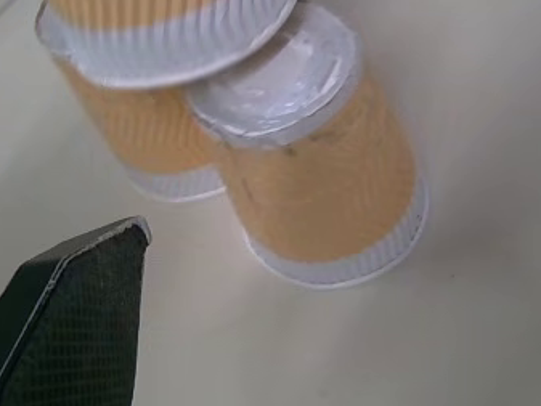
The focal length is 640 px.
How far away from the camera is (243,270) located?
22.6 centimetres

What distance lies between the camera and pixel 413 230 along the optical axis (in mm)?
214

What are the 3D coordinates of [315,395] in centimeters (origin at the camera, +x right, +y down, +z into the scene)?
(1.4, 6.0, 19.9)

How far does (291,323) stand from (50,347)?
0.480ft

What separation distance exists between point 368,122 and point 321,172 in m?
0.019

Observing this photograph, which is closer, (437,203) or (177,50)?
(177,50)

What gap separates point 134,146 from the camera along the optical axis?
0.798ft

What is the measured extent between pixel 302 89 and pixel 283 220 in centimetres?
4.9

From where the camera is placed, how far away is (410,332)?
0.200 metres

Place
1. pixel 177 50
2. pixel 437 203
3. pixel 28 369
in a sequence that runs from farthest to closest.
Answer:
1. pixel 437 203
2. pixel 177 50
3. pixel 28 369

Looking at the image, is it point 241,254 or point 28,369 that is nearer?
point 28,369

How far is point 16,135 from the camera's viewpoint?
295mm

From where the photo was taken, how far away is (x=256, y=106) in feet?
0.540

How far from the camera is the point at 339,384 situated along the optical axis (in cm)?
19.9

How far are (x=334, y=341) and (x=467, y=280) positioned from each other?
4.7cm

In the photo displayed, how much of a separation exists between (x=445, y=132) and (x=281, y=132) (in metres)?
0.095

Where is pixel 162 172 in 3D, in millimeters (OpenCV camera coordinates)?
(-42, -12, 250)

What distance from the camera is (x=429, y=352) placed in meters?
0.195

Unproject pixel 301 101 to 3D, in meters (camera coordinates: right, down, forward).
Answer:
(0.008, -0.026, 0.161)

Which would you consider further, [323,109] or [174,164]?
[174,164]

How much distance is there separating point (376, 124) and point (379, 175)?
0.058ft

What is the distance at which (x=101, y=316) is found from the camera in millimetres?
84

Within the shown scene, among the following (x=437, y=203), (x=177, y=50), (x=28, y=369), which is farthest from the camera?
(x=437, y=203)
